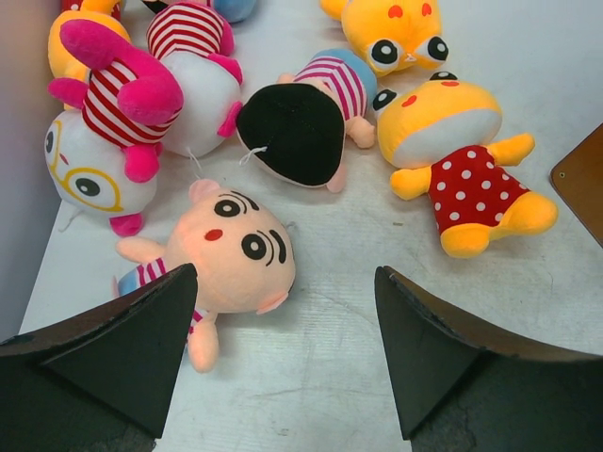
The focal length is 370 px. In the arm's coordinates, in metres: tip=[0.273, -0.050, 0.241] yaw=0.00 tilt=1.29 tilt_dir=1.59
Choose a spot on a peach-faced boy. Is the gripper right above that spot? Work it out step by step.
Peach-faced boy: pixel (231, 250)
Spot straight below the gripper: (309, 339)
Offset right in the image ≈ -0.058 m
Offset up in the image ≈ 0.056 m
Image right, in the arm's axes = (cos(yaw), sin(yaw)) = (cos(0.00), sin(0.00)) = (1.000, 0.000)
Image up, in the arm's axes = (-sin(yaw), cos(yaw)) = (0.000, 1.000)
Move = offset right × image right + offset up × image up = -0.058 × (1.000, 0.000) + 0.056 × (0.000, 1.000) = (-0.058, 0.056) m
Target = tip + move = (0.273, -0.050) + (-0.058, 0.056) = (0.215, 0.006) m
Distance to move = √((-0.058)² + 0.056²) = 0.081 m
Lined up (within 0.02 m)? 0.081 ≥ 0.02, so no
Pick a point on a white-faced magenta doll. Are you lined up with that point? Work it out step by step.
White-faced magenta doll: pixel (104, 141)
Spot straight below the gripper: (309, 339)
Offset right in the image ≈ -0.184 m
Offset up in the image ≈ 0.159 m
Image right, in the arm's axes = (cos(yaw), sin(yaw)) = (cos(0.00), sin(0.00)) = (1.000, 0.000)
Image up, in the arm's axes = (-sin(yaw), cos(yaw)) = (0.000, 1.000)
Move = offset right × image right + offset up × image up = -0.184 × (1.000, 0.000) + 0.159 × (0.000, 1.000) = (-0.184, 0.159) m
Target = tip + move = (0.273, -0.050) + (-0.184, 0.159) = (0.089, 0.109) m
Distance to move = √((-0.184)² + 0.159²) = 0.243 m
Lined up (within 0.02 m)? 0.243 ≥ 0.02, so no
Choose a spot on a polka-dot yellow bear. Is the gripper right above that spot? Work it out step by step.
Polka-dot yellow bear: pixel (462, 160)
Spot straight below the gripper: (309, 339)
Offset right in the image ≈ 0.143 m
Offset up in the image ≈ 0.152 m
Image right, in the arm's axes = (cos(yaw), sin(yaw)) = (cos(0.00), sin(0.00)) = (1.000, 0.000)
Image up, in the arm's axes = (-sin(yaw), cos(yaw)) = (0.000, 1.000)
Move = offset right × image right + offset up × image up = 0.143 × (1.000, 0.000) + 0.152 × (0.000, 1.000) = (0.143, 0.152) m
Target = tip + move = (0.273, -0.050) + (0.143, 0.152) = (0.416, 0.102) m
Distance to move = √(0.143² + 0.152²) = 0.209 m
Lined up (within 0.02 m)? 0.209 ≥ 0.02, so no
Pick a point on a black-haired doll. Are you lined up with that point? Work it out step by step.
Black-haired doll: pixel (292, 127)
Spot straight below the gripper: (309, 339)
Offset right in the image ≈ -0.013 m
Offset up in the image ≈ 0.175 m
Image right, in the arm's axes = (cos(yaw), sin(yaw)) = (cos(0.00), sin(0.00)) = (1.000, 0.000)
Image up, in the arm's axes = (-sin(yaw), cos(yaw)) = (0.000, 1.000)
Move = offset right × image right + offset up × image up = -0.013 × (1.000, 0.000) + 0.175 × (0.000, 1.000) = (-0.013, 0.175) m
Target = tip + move = (0.273, -0.050) + (-0.013, 0.175) = (0.260, 0.125) m
Distance to move = √((-0.013)² + 0.175²) = 0.175 m
Lined up (within 0.02 m)? 0.175 ≥ 0.02, so no
